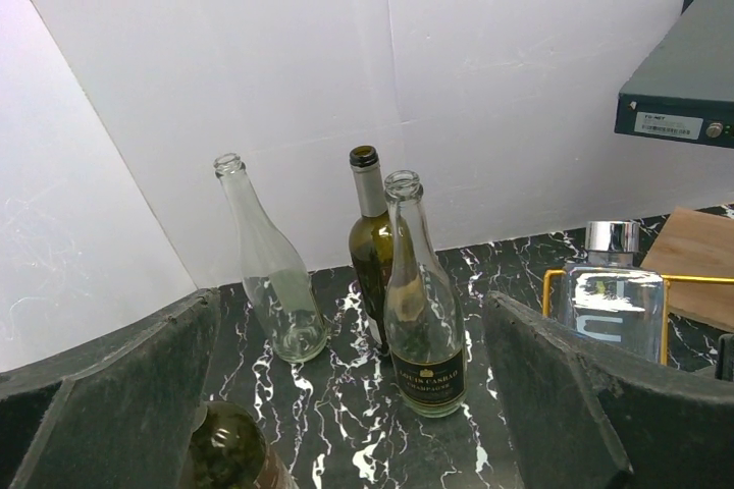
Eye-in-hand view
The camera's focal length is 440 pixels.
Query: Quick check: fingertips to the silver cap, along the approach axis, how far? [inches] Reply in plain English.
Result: 5 inches forward.
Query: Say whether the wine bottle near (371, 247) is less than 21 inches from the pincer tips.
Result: Yes.
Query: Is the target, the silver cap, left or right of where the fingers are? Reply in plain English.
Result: Right, that's it.
